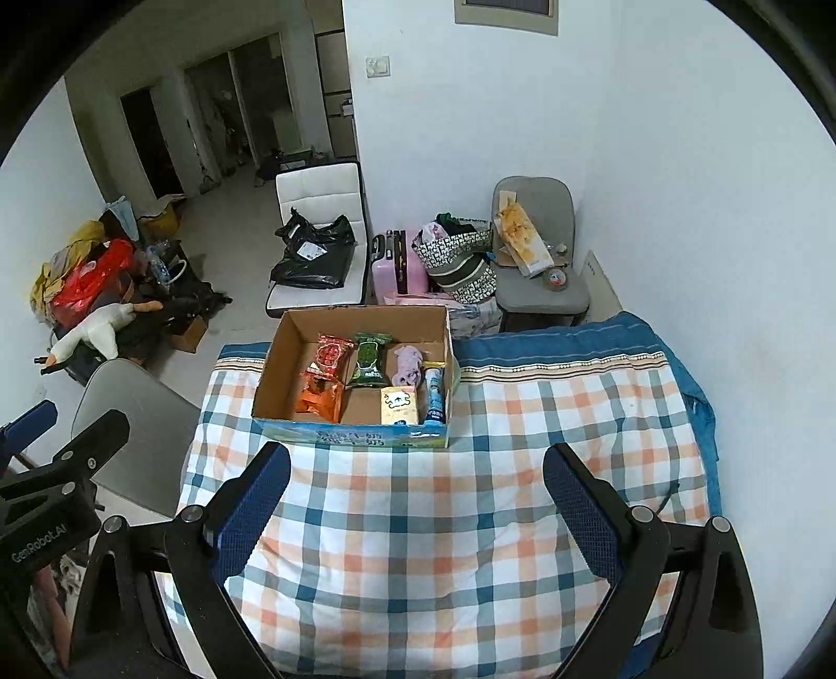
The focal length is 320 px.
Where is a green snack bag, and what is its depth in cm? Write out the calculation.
Pixel: (370, 373)
Edges: (368, 387), (370, 333)
Span in pixels = √((370 − 368)² + (387 − 333)²) = 54 px
Physical span ≈ 10.9 cm
Distance = focal length × physical span / span in pixels = 320 × 10.9 / 54 = 64.6 cm
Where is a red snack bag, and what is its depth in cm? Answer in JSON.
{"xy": [332, 352], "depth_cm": 63.8}
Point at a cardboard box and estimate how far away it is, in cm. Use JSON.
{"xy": [419, 326], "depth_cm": 64.5}
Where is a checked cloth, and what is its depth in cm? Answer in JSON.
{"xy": [390, 562], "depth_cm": 42.5}
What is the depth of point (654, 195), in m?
0.664
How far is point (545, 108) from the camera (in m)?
0.893
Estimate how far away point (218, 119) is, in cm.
304.5
